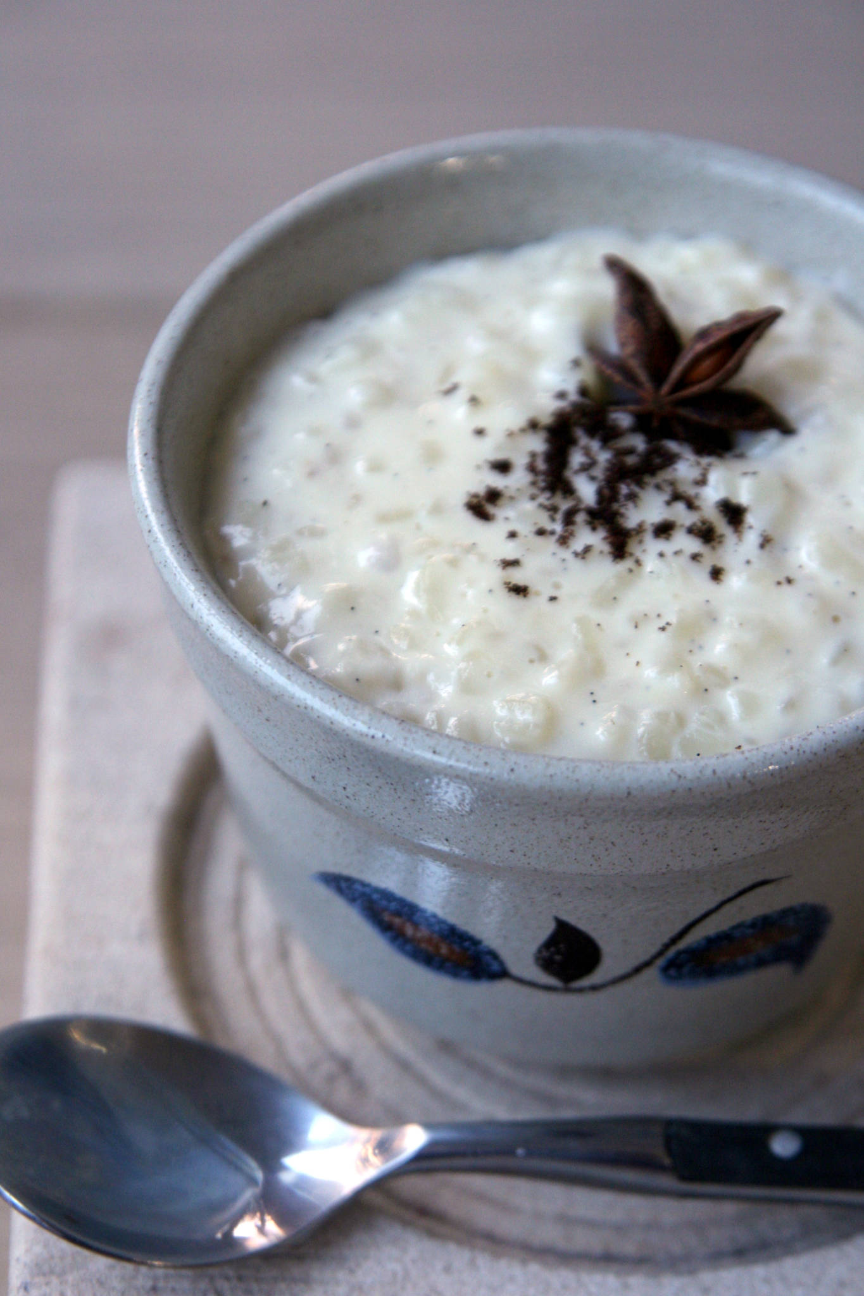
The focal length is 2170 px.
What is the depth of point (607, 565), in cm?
20.2
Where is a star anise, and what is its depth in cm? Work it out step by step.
Location: (683, 369)
Opposite edges: (605, 263), (789, 432)
Apparent span = √((789 - 605)² + (432 - 263)²) = 250 px
Physical span ≈ 2.5 cm
Depth = focal length · physical span / apparent span = 2170 · 2.5 / 250 = 21.7 cm
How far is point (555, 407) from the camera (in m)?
0.218
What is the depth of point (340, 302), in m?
0.233
